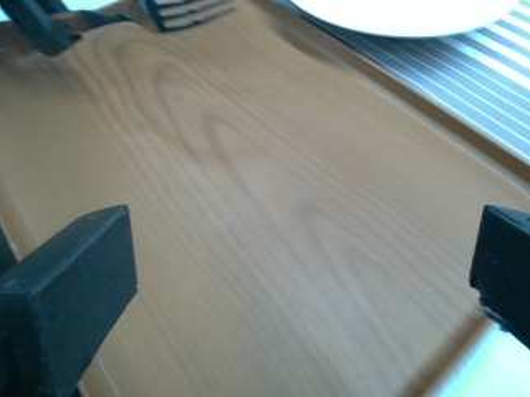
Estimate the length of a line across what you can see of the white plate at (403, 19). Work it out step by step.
True span ≈ 14.3 cm
Edges: (320, 19), (499, 19)
Span in pixels = 499 - 320 = 179 px
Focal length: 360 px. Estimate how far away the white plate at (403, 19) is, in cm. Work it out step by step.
Depth = focal length × true span / span in pixels = 360 × 14.3 / 179 = 28.8 cm
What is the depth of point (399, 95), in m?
0.258
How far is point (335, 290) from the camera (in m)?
0.188
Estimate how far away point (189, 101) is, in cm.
26.6
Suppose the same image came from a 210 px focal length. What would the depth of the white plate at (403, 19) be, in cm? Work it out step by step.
Depth = focal length × true span / span in pixels = 210 × 14.3 / 179 = 16.8 cm
